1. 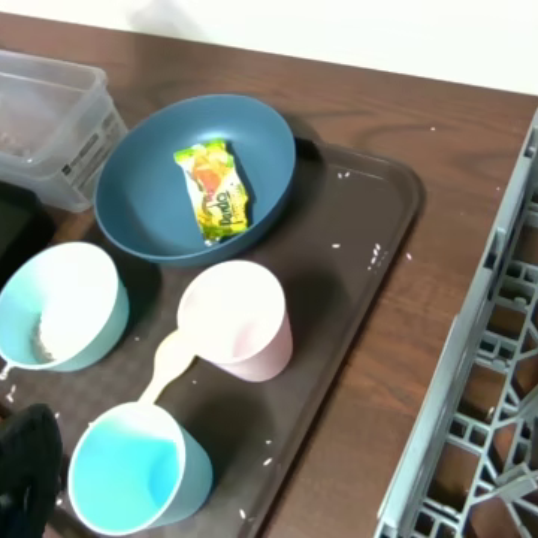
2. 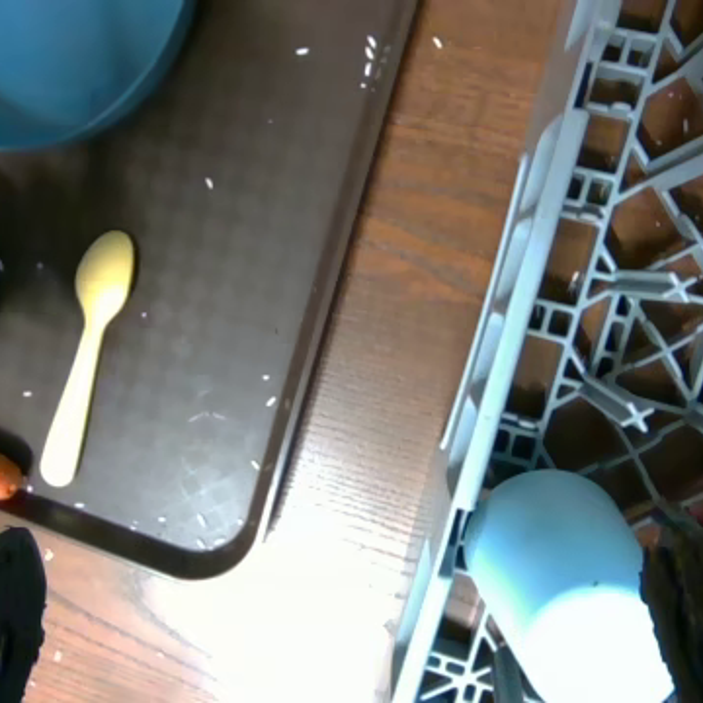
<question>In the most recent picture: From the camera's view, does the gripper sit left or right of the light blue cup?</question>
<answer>Right</answer>
